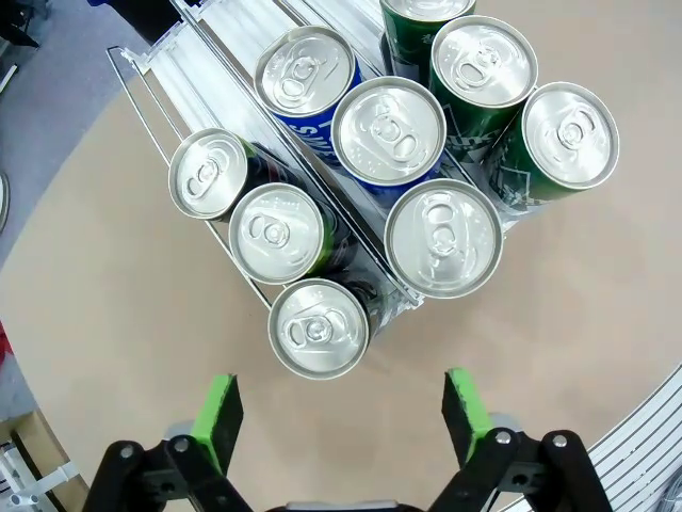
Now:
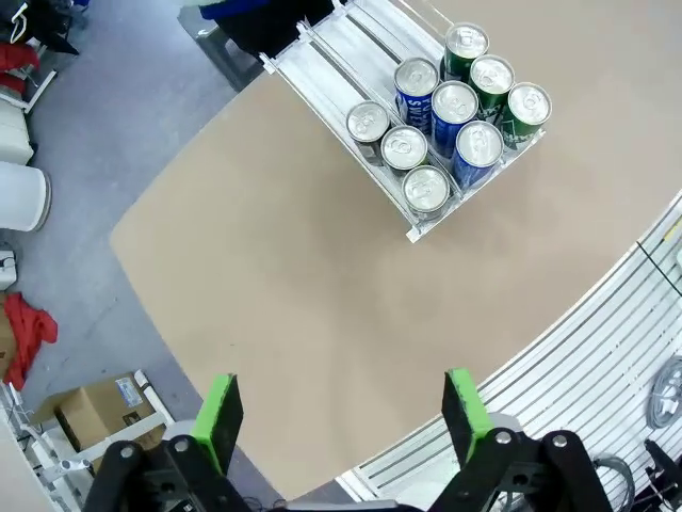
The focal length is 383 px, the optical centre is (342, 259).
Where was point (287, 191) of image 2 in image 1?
[152, 261]
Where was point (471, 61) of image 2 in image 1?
[436, 29]
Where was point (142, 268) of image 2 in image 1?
[20, 338]
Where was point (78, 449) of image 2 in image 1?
[37, 476]
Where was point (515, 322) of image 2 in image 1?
hidden
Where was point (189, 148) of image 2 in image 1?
[51, 188]
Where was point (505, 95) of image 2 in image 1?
[514, 111]
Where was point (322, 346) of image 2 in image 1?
hidden
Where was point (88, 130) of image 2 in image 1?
[44, 129]
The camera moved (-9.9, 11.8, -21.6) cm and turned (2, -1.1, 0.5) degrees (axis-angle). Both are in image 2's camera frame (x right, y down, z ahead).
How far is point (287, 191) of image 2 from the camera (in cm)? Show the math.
In image 1: (152, 261)
Lens distortion: too large to triangulate
Depth ≈ 57.1 cm
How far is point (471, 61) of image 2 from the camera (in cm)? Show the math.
In image 1: (436, 29)
Lens distortion: too large to triangulate
Depth ≈ 38.3 cm
